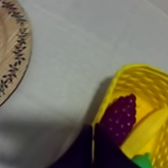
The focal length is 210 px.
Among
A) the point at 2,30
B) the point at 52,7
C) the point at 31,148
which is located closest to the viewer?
the point at 31,148

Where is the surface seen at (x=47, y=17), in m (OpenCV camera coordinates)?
(-0.076, -0.136, 0.408)

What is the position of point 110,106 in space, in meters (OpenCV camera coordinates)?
(0.043, 0.038, 0.347)

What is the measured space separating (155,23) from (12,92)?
0.365 meters

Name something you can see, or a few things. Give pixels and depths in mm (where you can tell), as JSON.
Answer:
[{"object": "glossy green fruit", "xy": [143, 162]}, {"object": "banana", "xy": [147, 128], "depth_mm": 353}]

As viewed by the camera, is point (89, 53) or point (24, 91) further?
point (89, 53)

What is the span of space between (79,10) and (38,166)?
32.2 cm

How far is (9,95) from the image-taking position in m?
0.333

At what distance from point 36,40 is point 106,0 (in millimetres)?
196

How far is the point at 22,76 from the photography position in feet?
1.144

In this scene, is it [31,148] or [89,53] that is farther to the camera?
[89,53]

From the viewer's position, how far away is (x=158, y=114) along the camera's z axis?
365mm

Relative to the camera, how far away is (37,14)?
0.404m

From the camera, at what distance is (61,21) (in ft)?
1.351

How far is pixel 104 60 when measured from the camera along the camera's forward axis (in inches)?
16.09

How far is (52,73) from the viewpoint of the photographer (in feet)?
1.234

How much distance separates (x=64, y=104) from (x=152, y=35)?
0.858ft

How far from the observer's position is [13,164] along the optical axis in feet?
1.023
